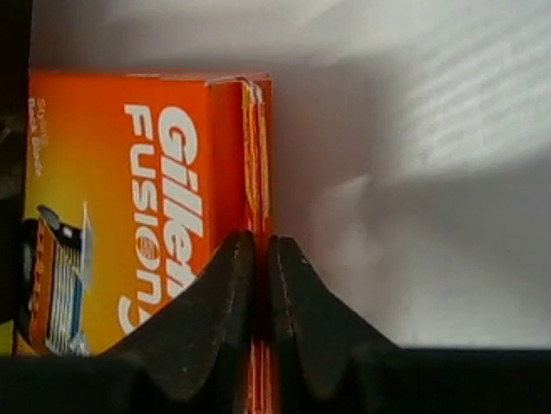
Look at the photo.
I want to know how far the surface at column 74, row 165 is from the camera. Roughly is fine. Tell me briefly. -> Roughly 17 cm.
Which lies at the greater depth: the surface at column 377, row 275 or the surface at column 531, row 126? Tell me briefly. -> Looks like the surface at column 377, row 275.
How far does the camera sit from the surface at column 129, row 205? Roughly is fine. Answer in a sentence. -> It's about 16 cm away.
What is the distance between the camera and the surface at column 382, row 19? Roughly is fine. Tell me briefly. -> About 15 cm.
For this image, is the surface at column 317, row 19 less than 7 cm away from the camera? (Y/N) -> N
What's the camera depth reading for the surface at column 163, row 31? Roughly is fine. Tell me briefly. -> Approximately 18 cm.
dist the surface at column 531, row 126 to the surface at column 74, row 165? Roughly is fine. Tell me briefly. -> Somewhere around 11 cm.
